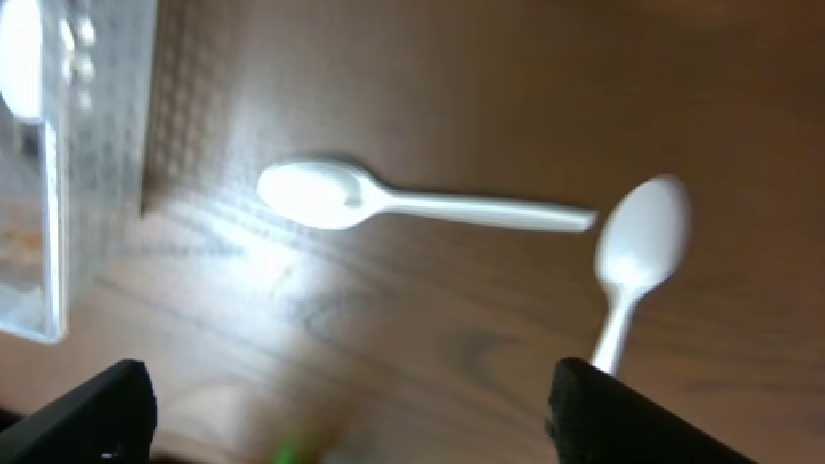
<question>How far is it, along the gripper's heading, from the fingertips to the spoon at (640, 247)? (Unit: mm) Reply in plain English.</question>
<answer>The approach-axis offset between the TCP and the spoon at (640, 247) is 158mm.</answer>
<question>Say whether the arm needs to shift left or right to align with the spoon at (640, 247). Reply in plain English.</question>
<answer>Relative to my fingers, the spoon at (640, 247) is on my right.</answer>
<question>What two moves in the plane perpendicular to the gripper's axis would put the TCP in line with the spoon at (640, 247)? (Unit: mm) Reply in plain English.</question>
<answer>To center the spoon at (640, 247) on the tool axis, the gripper moves 149mm right and 54mm down.</answer>
